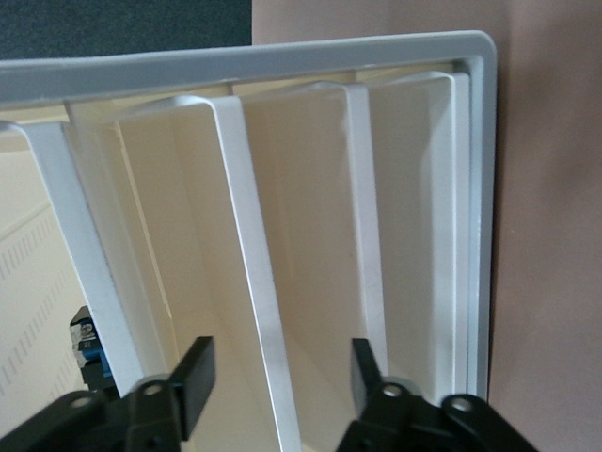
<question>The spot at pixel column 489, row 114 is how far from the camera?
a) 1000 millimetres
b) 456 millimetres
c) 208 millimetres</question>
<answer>c</answer>
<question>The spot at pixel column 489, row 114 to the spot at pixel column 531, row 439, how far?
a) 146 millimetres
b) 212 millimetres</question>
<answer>b</answer>
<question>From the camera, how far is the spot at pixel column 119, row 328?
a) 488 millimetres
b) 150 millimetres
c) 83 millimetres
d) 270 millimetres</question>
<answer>b</answer>
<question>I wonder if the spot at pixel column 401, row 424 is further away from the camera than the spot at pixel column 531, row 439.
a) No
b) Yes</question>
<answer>a</answer>
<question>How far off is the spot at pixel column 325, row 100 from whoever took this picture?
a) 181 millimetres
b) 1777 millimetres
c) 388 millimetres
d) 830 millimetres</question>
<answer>a</answer>
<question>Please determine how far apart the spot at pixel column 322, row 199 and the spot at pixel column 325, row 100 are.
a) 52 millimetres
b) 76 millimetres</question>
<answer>a</answer>
